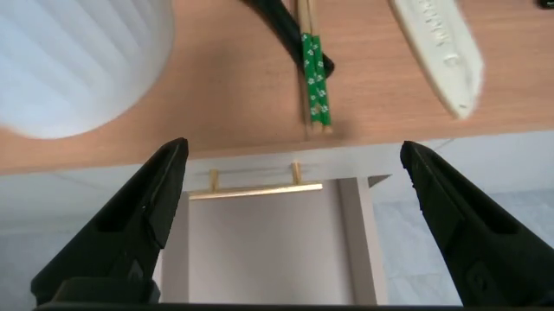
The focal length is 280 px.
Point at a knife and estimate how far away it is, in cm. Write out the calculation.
Pixel: (437, 52)
Endpoints: (419, 63), (473, 36)
Apparent size = sqrt((473 - 419)^2 + (63 - 36)^2) = 60 px
Actual size: about 4.6 cm
Depth = focal length * actual size / apparent size = 280 * 4.6 / 60 = 21.5 cm
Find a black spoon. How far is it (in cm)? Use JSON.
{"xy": [273, 21], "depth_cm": 21.7}
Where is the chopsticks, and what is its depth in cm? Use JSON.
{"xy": [312, 78], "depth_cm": 19.3}
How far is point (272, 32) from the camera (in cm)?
22.5
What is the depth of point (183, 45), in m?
0.222
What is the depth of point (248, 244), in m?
0.510
